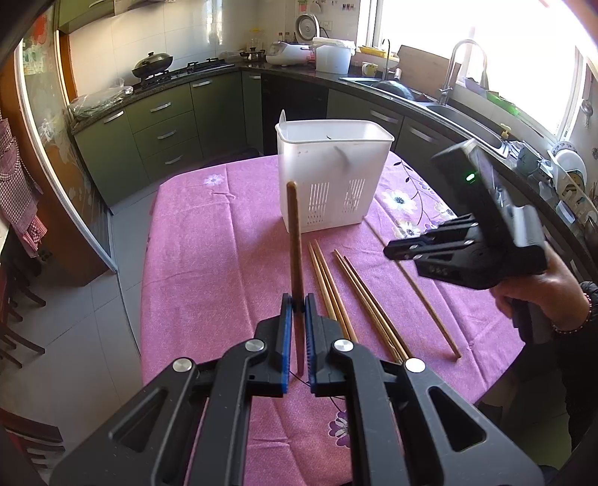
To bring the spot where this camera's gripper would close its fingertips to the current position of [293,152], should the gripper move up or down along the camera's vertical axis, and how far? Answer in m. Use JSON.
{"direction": "up", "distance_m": 0.134}

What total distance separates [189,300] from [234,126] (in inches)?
67.95

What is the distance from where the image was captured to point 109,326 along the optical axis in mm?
857

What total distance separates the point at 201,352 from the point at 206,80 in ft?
5.434

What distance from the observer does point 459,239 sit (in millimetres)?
193

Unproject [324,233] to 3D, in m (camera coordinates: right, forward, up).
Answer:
(0.043, 0.355, 0.018)

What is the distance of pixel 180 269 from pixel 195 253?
3.4 centimetres

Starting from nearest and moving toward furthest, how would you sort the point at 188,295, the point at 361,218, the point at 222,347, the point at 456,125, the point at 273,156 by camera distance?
the point at 222,347, the point at 188,295, the point at 361,218, the point at 273,156, the point at 456,125

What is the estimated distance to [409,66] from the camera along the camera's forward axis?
0.887 metres

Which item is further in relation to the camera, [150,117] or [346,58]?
[150,117]

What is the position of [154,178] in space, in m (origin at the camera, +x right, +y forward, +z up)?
(-1.079, 1.457, 0.508)

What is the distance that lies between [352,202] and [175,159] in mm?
1630

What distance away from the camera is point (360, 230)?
0.360 m

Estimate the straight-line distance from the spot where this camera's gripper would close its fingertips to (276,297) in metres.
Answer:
0.158

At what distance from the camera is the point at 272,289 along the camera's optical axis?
0.955 ft

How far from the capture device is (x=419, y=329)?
256 mm

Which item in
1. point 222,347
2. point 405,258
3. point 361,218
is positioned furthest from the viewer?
point 361,218

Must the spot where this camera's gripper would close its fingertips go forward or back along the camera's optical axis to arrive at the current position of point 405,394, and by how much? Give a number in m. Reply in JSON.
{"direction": "back", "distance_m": 0.072}

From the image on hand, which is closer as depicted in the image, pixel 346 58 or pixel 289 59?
pixel 346 58

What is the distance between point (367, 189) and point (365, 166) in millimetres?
44

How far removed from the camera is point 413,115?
64.3 centimetres

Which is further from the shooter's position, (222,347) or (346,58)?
(346,58)

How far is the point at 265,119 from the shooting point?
1.415 meters

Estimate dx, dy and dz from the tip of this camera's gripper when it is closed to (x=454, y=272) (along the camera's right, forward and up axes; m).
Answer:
(0.120, 0.014, 0.014)

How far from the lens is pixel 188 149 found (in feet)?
4.934

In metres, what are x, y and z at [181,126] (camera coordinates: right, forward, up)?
(-0.819, 1.328, 0.840)
